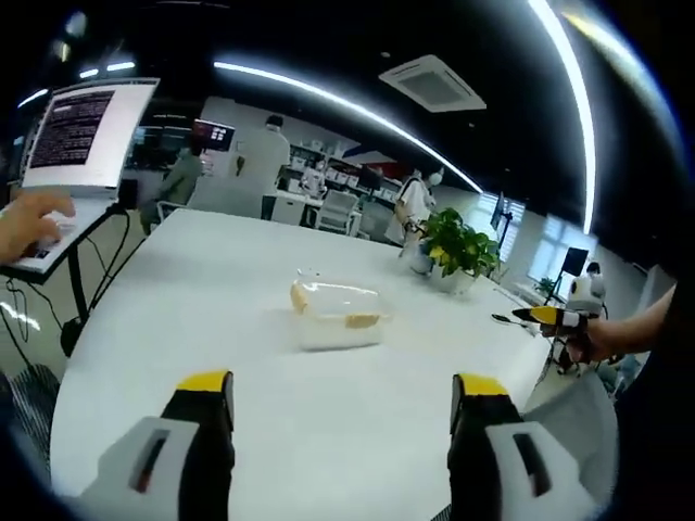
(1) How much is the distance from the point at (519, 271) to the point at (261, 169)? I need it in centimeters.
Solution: 569.5 cm
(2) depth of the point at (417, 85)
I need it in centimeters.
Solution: 185.3 cm
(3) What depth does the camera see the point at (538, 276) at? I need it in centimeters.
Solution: 399.3 cm
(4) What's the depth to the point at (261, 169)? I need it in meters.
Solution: 2.189 m
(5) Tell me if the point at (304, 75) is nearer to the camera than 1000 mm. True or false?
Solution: false
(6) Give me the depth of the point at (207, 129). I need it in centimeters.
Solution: 216.9 cm
